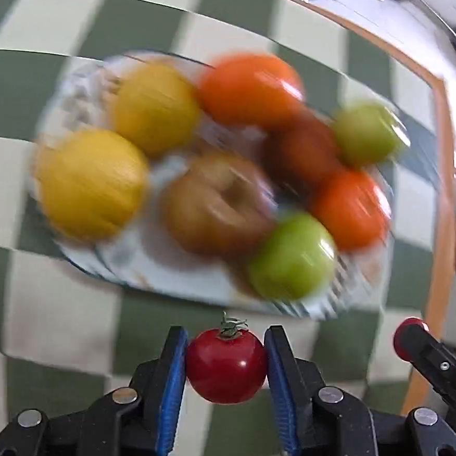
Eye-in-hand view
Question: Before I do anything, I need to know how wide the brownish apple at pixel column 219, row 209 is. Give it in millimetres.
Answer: ~67 millimetres

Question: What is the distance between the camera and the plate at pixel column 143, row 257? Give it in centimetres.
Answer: ~20.4 centimetres

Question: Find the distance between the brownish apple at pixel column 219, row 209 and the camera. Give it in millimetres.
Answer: ~180 millimetres

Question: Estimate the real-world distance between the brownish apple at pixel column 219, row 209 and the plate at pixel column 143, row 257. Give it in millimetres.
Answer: ~62 millimetres

